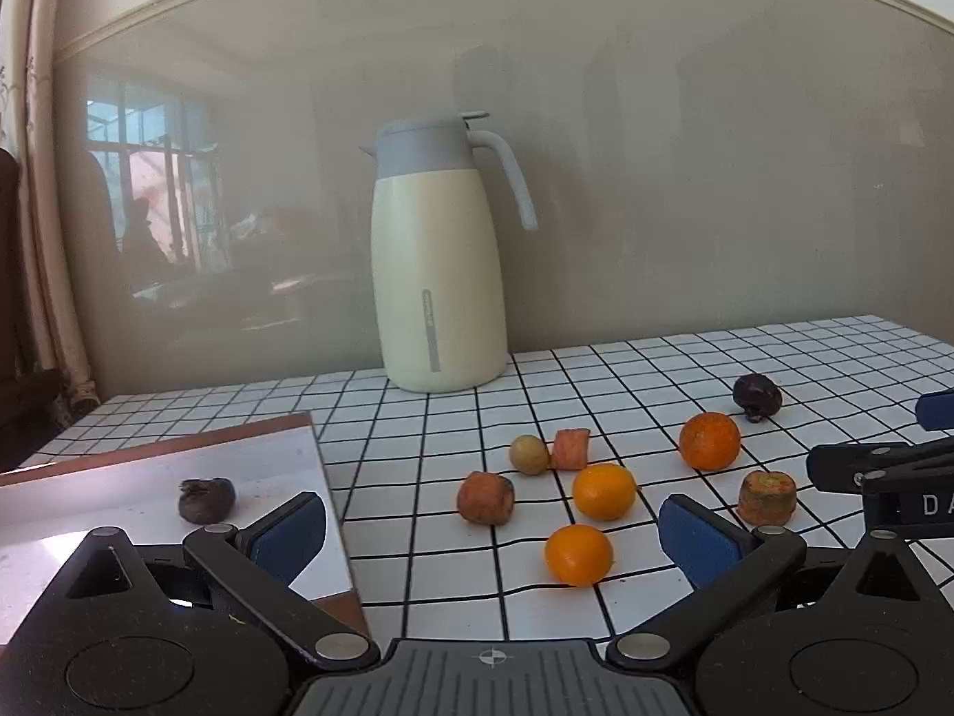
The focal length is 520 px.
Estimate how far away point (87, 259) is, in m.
0.56
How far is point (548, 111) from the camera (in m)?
0.56
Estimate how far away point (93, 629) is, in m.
0.05
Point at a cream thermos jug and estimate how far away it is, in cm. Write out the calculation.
Position in the image: (439, 271)
Edges: (447, 118), (462, 389)
Span in the image = √((462 - 447)² + (389 - 118)²) = 271 px
Real span ≈ 26.5 cm
Distance from the camera = focal length · real span / span in the image = 520 · 26.5 / 271 = 50.8 cm
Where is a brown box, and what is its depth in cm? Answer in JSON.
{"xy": [150, 450], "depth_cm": 32.0}
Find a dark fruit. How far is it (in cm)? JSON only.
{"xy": [206, 499], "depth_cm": 29.2}
